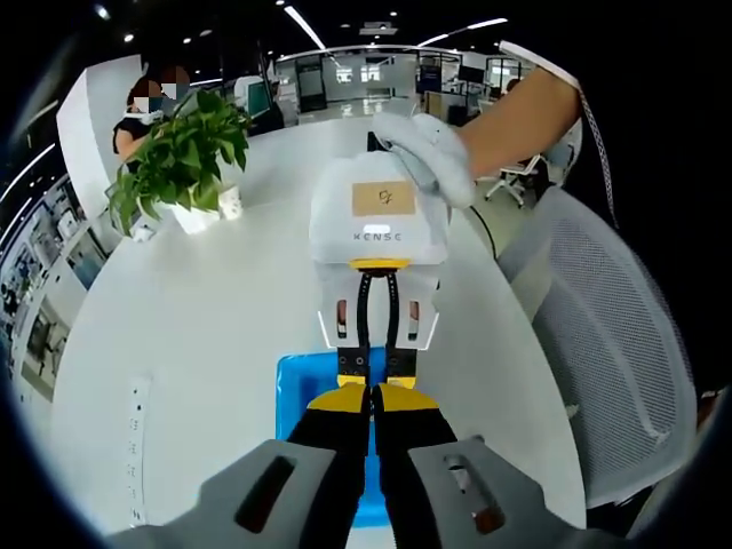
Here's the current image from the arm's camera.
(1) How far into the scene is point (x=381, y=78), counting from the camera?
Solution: approx. 405.4 cm
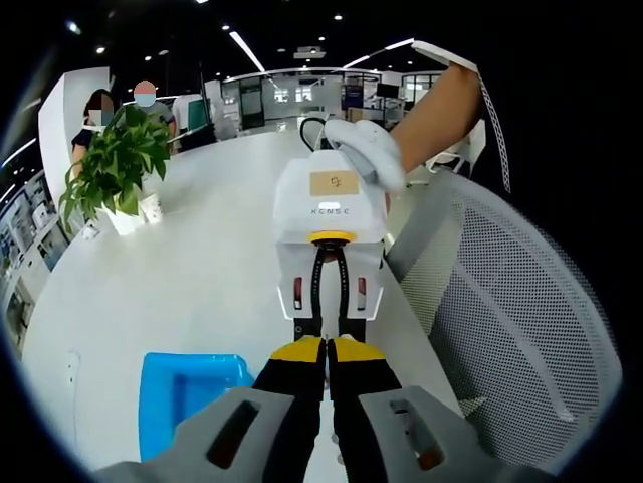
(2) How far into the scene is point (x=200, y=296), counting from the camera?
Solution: approx. 26.7 cm
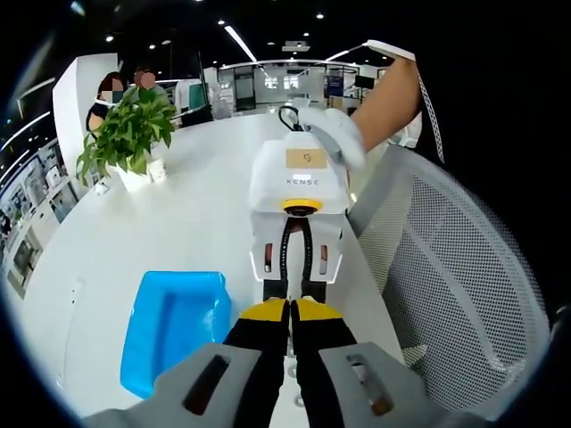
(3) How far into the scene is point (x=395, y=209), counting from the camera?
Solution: approx. 28.2 cm
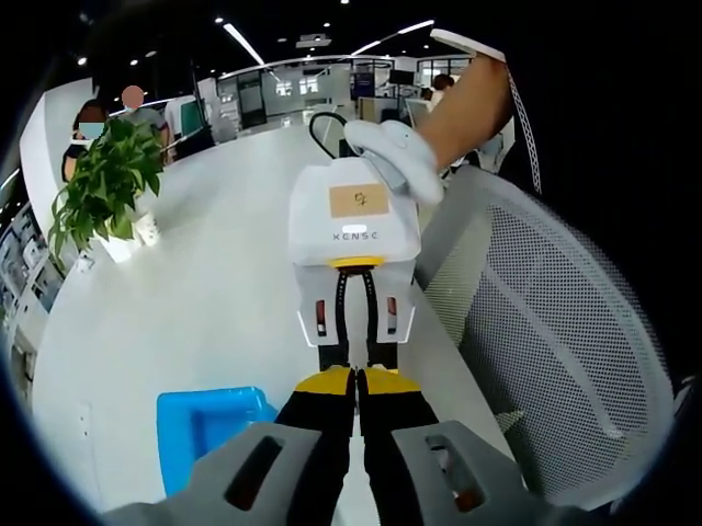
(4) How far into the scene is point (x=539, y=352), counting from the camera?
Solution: approx. 17.3 cm
